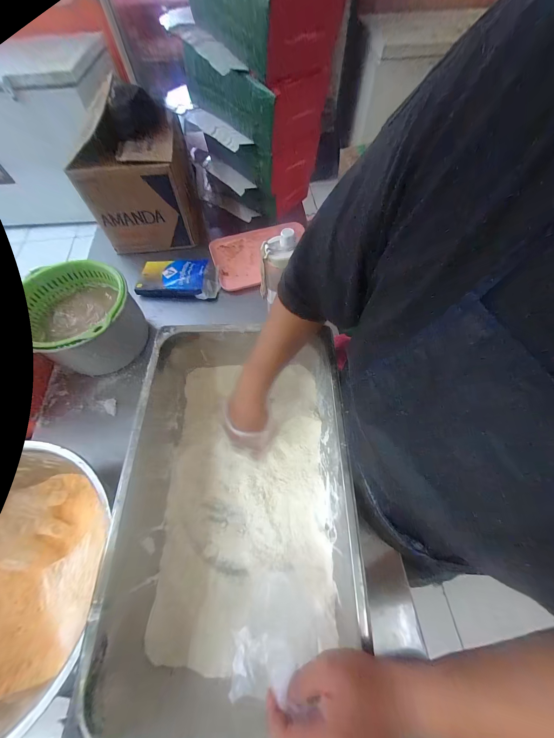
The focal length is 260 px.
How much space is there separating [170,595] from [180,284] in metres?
0.657

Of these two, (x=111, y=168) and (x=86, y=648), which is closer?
(x=86, y=648)

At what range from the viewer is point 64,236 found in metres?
2.044

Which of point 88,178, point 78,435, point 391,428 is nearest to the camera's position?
point 391,428

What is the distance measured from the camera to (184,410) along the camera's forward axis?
21.50 inches

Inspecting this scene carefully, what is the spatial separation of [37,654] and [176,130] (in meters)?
1.197

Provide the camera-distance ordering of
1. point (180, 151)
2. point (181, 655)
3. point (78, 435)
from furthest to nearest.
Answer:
1. point (180, 151)
2. point (78, 435)
3. point (181, 655)

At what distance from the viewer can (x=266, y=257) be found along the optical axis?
48.7 centimetres

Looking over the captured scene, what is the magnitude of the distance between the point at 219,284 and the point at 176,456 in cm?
46.1

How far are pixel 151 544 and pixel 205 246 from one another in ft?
2.514

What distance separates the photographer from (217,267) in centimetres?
73.6

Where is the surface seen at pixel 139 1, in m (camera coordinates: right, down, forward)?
(-0.802, -2.144, 1.510)

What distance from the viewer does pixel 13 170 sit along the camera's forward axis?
1780 mm

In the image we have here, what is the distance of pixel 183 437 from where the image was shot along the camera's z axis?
20.44 inches

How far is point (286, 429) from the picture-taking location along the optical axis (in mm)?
522

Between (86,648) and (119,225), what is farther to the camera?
(119,225)

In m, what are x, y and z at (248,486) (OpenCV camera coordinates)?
(-0.053, 0.217, 0.480)

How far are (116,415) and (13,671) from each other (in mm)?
386

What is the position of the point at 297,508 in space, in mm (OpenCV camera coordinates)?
(37, 253, 470)

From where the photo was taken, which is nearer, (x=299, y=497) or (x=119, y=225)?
(x=299, y=497)

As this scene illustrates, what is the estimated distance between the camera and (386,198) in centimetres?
21.0

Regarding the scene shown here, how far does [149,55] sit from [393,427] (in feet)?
8.064

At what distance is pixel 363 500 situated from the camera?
305 mm
